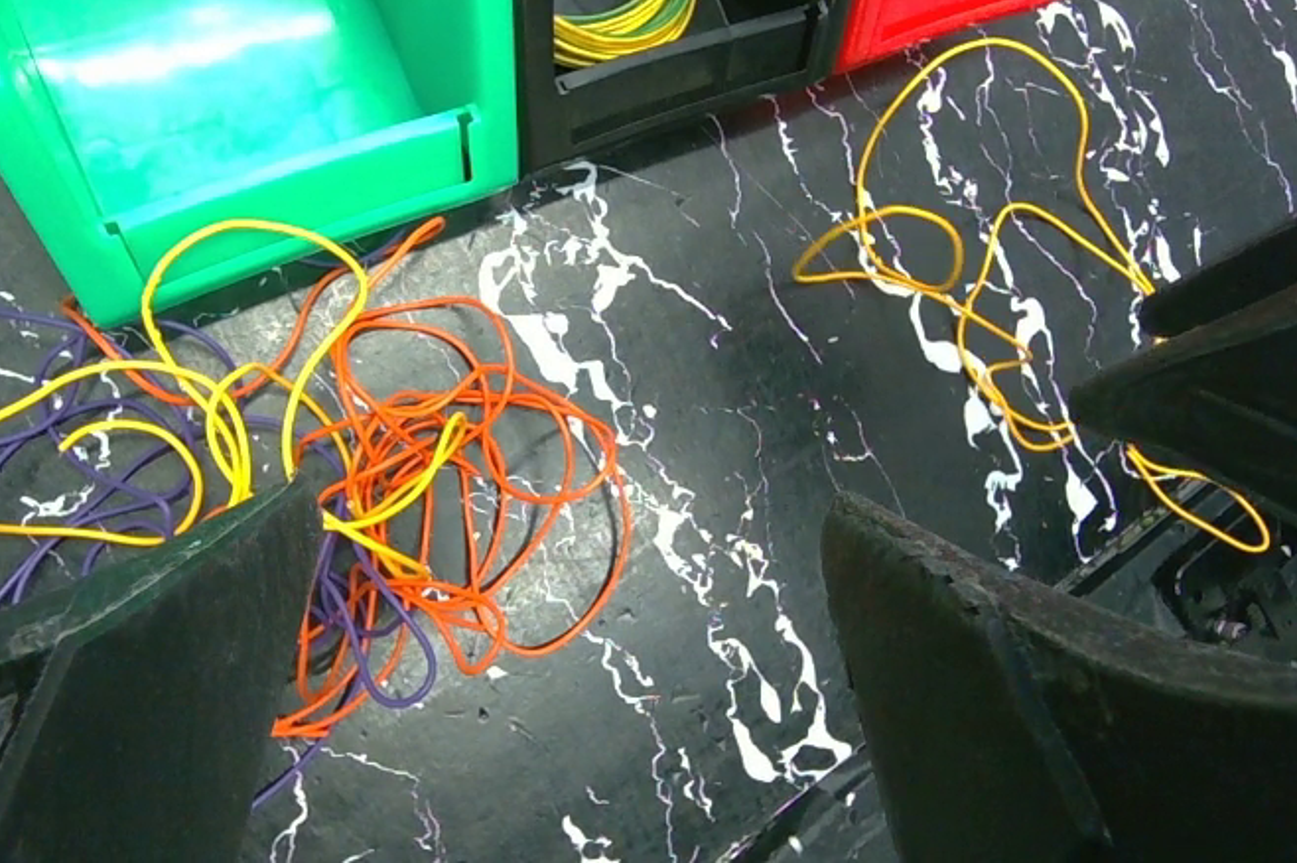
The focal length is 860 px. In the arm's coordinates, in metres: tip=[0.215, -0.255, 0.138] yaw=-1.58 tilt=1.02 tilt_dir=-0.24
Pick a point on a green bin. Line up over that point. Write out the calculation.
Green bin: pixel (205, 73)
Spot straight below the gripper: (432, 494)
Gap right in the image ~ -0.070 m
Gap up in the image ~ 0.122 m
Image right, in the arm's axes = (cos(yaw), sin(yaw)) = (cos(-1.58), sin(-1.58)) = (-0.009, -1.000)
Image up, in the arm's axes = (-sin(yaw), cos(yaw)) = (1.000, -0.009)
Move = gap right * image right + gap up * image up = -0.070 * (-0.009, -1.000) + 0.122 * (1.000, -0.009) = (0.123, 0.069) m
Goal = tip + move = (0.215, -0.255) + (0.123, 0.069) = (0.338, -0.186) m
Length of the move = sqrt(0.123**2 + 0.069**2) = 0.141 m
Lined up before the move (within 0.02 m)? 0.141 >= 0.02, so no
